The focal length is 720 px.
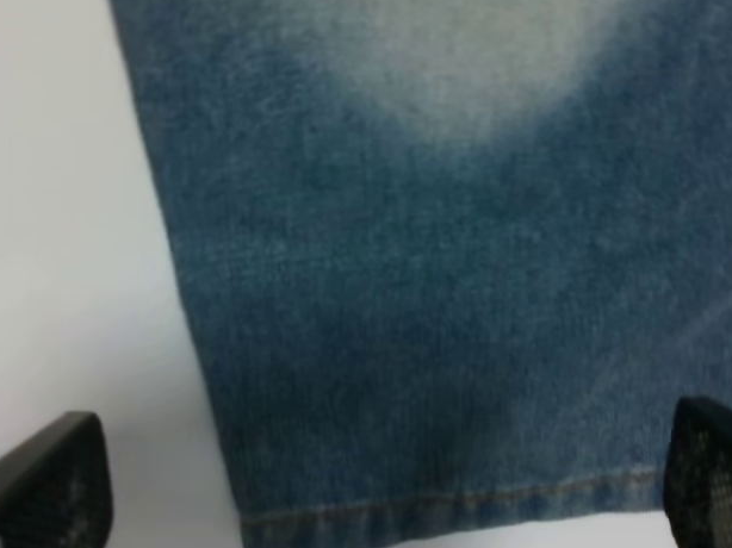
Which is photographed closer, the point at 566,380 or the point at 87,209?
the point at 87,209

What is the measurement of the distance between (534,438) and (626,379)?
0.03 meters

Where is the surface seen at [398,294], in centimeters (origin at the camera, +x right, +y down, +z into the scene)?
(0.8, 0.5, 18.6)

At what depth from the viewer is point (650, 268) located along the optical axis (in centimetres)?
19.4

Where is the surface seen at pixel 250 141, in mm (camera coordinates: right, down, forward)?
(-26, -30, 164)

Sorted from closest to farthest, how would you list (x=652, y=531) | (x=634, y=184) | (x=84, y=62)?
1. (x=84, y=62)
2. (x=634, y=184)
3. (x=652, y=531)

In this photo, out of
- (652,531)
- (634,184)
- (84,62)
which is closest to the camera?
(84,62)

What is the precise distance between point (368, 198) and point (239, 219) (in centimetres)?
3.1

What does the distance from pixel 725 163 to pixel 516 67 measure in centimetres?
6.3

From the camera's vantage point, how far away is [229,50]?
0.15 metres

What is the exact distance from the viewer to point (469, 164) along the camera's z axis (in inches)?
6.93

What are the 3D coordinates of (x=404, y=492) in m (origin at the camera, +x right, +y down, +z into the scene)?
(0.011, 0.063, 0.211)

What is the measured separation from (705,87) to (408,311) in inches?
3.57

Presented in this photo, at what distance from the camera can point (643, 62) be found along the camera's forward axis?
173 millimetres

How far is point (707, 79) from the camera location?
0.18 meters

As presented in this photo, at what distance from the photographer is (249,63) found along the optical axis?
0.16 metres

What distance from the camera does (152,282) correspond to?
0.577ft

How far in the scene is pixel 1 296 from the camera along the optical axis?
17.2 cm

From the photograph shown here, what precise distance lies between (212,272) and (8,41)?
6.5 centimetres

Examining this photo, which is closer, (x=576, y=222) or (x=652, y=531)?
(x=576, y=222)

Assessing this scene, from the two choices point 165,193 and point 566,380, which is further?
point 566,380

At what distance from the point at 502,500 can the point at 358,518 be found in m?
0.04

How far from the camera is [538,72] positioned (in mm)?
170
